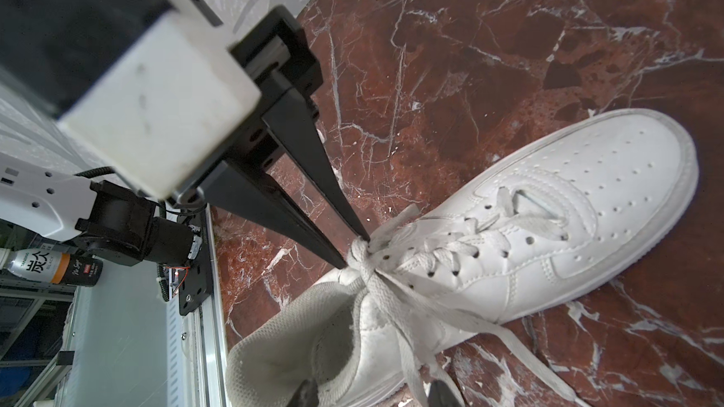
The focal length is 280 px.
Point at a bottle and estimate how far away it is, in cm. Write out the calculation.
Pixel: (38, 264)
Endpoints: (43, 281), (46, 250)
Apparent size = √((46 − 43)² + (281 − 250)²) = 31 px
True size ≈ 6.4 cm
Depth = focal length × true size ÷ apparent size = 280 × 6.4 ÷ 31 = 57.8 cm
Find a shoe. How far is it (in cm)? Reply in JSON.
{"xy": [572, 207], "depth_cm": 13.6}
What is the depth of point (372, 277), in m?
0.138
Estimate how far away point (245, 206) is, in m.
0.132
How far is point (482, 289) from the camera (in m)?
0.145
